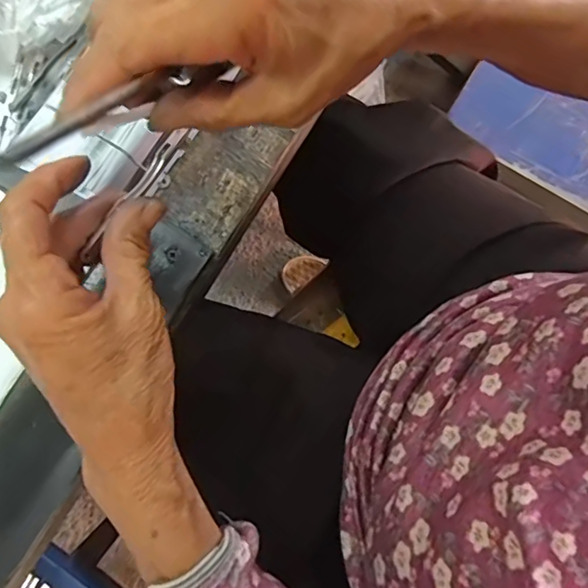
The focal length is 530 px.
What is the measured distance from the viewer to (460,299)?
0.374 meters

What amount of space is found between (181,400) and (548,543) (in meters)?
0.265

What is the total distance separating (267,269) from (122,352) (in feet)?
2.690

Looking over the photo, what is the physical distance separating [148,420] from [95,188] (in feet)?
0.442

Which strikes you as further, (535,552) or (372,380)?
(372,380)

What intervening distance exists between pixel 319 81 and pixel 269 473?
319mm

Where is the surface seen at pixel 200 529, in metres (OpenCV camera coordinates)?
(-0.038, 0.093, 0.219)

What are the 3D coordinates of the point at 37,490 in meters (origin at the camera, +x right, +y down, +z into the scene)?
(-0.146, 0.111, 0.299)

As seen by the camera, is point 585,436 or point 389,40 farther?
point 585,436

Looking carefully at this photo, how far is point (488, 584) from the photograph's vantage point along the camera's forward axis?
0.247 meters

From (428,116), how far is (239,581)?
44.4 cm

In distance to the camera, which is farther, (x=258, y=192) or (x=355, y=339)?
(x=355, y=339)

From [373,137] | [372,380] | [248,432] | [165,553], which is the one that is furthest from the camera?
[373,137]

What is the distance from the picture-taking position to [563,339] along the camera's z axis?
282 mm

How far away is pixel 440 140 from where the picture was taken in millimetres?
518

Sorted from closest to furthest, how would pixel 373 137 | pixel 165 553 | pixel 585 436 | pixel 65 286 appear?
1. pixel 65 286
2. pixel 165 553
3. pixel 585 436
4. pixel 373 137

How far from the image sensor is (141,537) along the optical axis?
213 mm

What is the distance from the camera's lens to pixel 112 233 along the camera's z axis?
0.210m

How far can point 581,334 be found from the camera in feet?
0.907

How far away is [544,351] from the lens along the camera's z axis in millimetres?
284

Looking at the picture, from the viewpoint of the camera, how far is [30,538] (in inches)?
11.46

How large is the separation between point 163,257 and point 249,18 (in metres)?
0.173

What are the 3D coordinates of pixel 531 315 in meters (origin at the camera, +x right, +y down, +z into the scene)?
(0.128, 0.010, 0.305)
